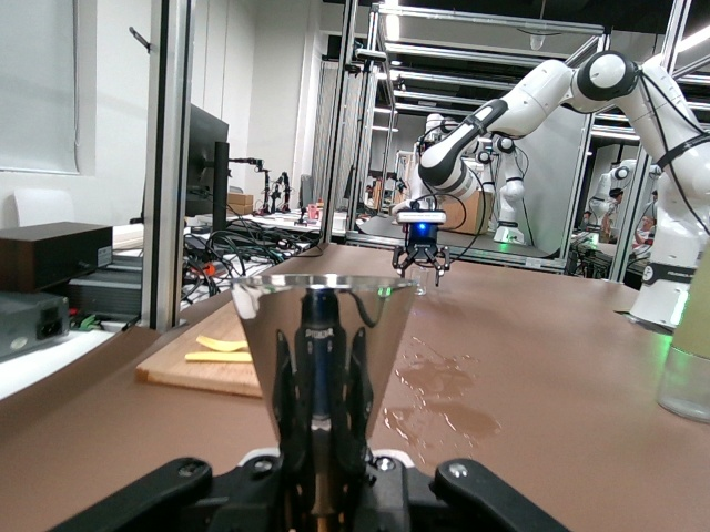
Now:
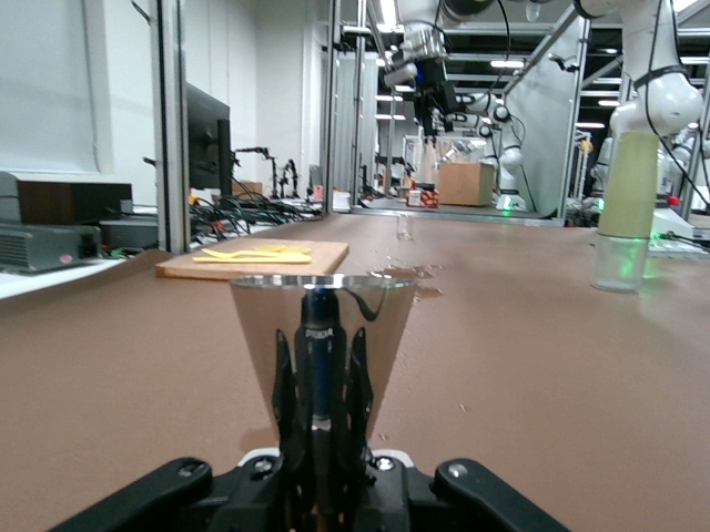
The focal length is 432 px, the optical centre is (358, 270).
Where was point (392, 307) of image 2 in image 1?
moved
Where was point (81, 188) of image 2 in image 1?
[48, 245]
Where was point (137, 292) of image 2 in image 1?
[109, 421]
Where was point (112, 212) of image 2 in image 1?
[86, 267]
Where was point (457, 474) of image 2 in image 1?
on the gripper
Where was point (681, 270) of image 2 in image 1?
out of view
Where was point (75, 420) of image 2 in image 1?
out of view
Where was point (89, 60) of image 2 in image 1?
[76, 53]
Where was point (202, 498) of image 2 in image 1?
on the gripper
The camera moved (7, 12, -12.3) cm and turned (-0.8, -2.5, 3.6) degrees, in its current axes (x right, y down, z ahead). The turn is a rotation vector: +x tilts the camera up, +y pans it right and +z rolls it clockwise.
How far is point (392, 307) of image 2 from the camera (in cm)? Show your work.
In image 1: it moved, so can't triangulate
Estimated depth ≈ 10.7 cm
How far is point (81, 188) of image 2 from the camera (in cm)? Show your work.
In image 1: (48, 245)
Lens distortion: small
Without the rotation = (48, 245) rotated by (0.8, 2.5, -3.6) degrees = (74, 258)
Parallax in y = 258 − 188 = 70 px
Pixels from centre = 258 − 270 = -12 px
Depth = (focal length × move down − pixels from centre × move ahead) / parallax = (432 × 12 − (-12) × (-12.3)) / 70 = (5184 − 147.6) / 70 = 5036.4 / 70 = 71.9 cm
